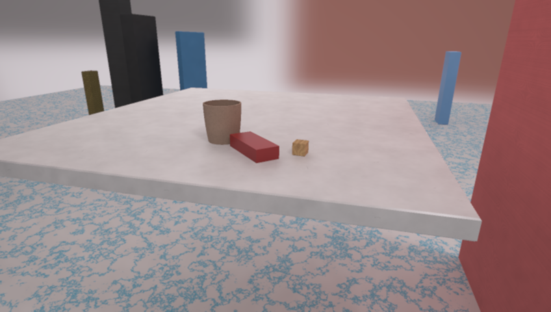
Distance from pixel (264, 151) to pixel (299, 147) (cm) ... 6.5
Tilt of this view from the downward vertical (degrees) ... 71
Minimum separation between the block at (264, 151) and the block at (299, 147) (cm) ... 2.9
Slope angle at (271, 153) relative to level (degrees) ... 90
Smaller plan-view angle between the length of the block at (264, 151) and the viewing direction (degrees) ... 31
